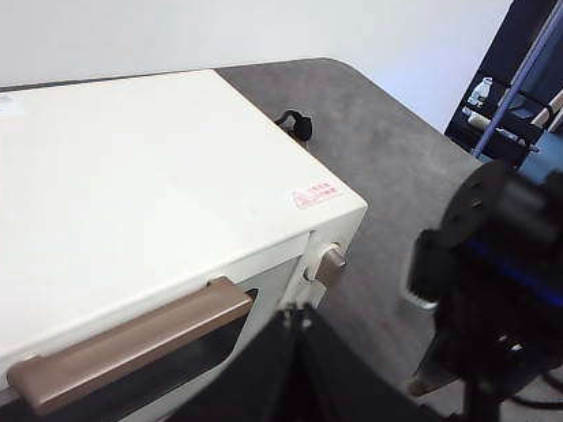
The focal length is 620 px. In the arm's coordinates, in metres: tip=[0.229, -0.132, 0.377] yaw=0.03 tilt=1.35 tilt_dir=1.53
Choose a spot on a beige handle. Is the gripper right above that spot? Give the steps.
Beige handle: pixel (51, 381)
Spot straight below the gripper: below the picture
Offset right in the picture ≈ -0.072 m
Offset up in the picture ≈ 0.108 m
Picture right, in the arm's axes = (cos(yaw), sin(yaw)) = (cos(0.03), sin(0.03)) = (1.000, 0.030)
Picture up, in the arm's axes = (-sin(yaw), cos(yaw)) = (-0.030, 1.000)
Move = offset right × picture right + offset up × picture up = -0.072 × (1.000, 0.030) + 0.108 × (-0.030, 1.000) = (-0.075, 0.106) m
New position = tip + move = (0.229, -0.132) + (-0.075, 0.106) = (0.154, -0.026) m
Length of the move = √((-0.075)² + 0.106²) = 0.130 m
Lined up (within 0.02 m)? 0.130 ≥ 0.02, so no
